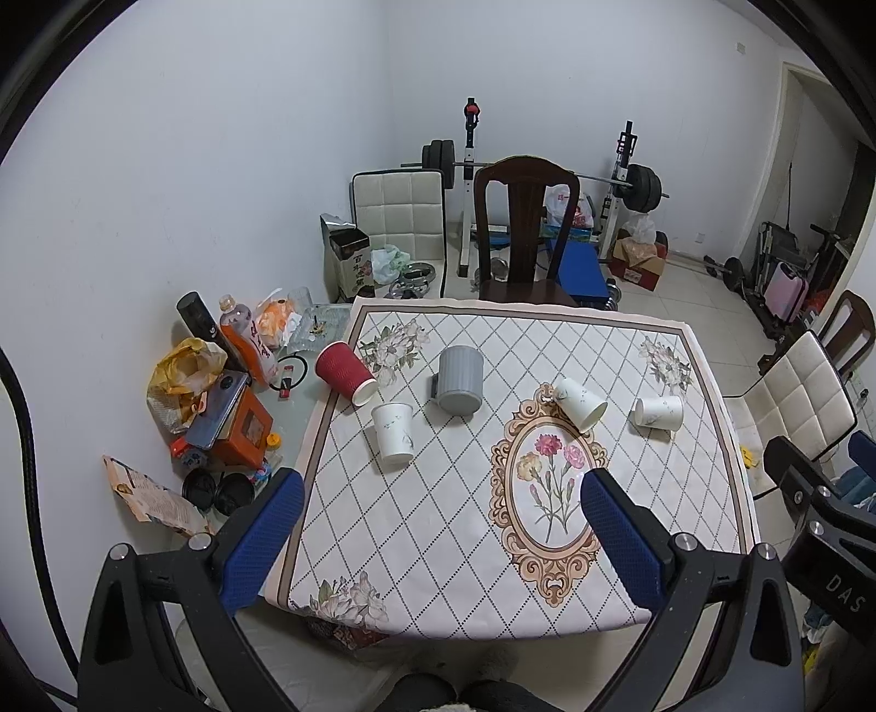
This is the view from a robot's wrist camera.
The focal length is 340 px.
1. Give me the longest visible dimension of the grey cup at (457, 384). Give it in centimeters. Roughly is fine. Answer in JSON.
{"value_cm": 13}
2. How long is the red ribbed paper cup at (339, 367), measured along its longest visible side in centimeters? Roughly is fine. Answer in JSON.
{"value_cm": 13}
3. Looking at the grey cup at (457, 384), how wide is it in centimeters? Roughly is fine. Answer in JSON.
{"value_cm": 9}
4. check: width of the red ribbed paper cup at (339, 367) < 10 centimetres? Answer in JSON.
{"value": true}
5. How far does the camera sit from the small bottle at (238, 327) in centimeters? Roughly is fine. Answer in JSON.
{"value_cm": 55}
